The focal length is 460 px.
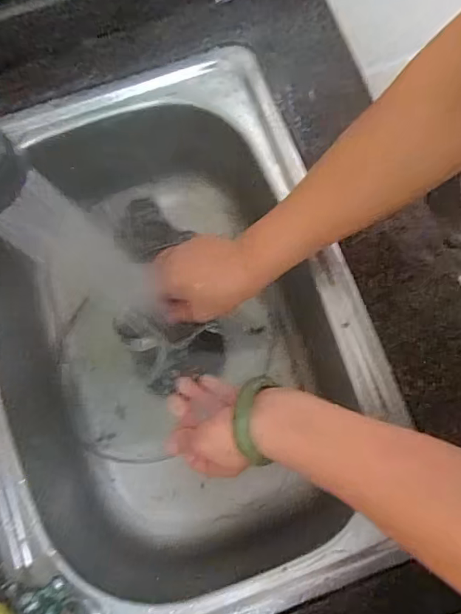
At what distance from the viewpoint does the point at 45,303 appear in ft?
1.77

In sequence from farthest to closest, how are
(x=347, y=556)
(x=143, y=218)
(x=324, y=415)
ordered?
1. (x=143, y=218)
2. (x=347, y=556)
3. (x=324, y=415)

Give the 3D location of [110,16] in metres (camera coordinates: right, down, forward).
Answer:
(-0.115, -0.277, 0.473)

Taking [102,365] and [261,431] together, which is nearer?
[261,431]

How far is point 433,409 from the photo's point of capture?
387mm

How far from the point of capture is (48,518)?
464mm

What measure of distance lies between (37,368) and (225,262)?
26.6 centimetres

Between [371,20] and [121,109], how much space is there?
1.307ft

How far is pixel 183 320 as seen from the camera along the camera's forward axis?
1.467 ft

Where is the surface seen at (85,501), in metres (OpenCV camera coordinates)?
(-0.156, 0.210, 0.488)

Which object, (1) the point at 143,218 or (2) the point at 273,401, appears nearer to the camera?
(2) the point at 273,401

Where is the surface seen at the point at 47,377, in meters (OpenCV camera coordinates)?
(-0.207, 0.082, 0.526)

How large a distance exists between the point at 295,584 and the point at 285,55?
19.53 inches

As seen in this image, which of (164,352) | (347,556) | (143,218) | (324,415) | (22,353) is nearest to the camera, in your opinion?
(324,415)

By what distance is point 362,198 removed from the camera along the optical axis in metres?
0.33

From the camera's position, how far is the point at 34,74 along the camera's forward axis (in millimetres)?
480

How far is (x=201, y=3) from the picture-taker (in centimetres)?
49.4

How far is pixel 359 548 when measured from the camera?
0.37 m

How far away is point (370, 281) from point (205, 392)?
0.606ft

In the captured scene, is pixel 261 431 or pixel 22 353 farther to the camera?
pixel 22 353

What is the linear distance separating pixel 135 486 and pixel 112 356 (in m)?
0.15

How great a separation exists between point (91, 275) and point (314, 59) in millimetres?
336

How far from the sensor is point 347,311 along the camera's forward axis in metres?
0.42
